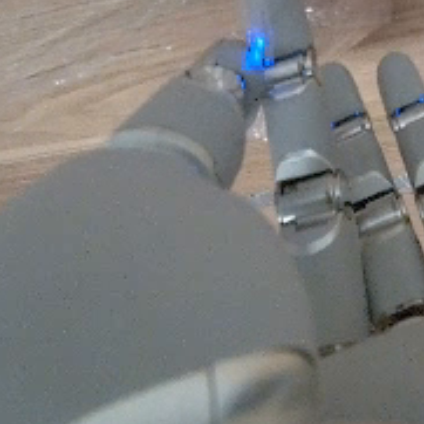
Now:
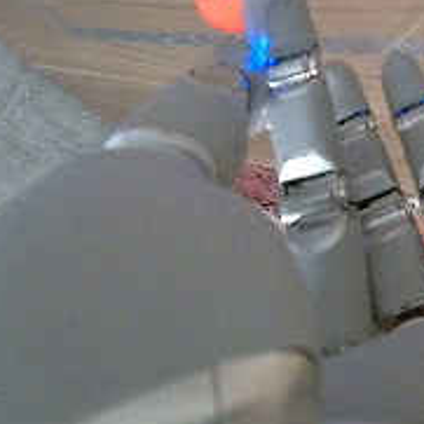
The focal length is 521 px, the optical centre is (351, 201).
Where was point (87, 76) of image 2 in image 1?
out of view
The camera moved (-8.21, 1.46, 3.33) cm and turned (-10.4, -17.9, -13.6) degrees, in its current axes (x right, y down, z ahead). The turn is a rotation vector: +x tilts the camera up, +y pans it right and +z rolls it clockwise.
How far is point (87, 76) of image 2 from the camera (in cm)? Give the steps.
Same point in image 1: out of view, so can't triangulate
Estimated depth ~ 70.3 cm
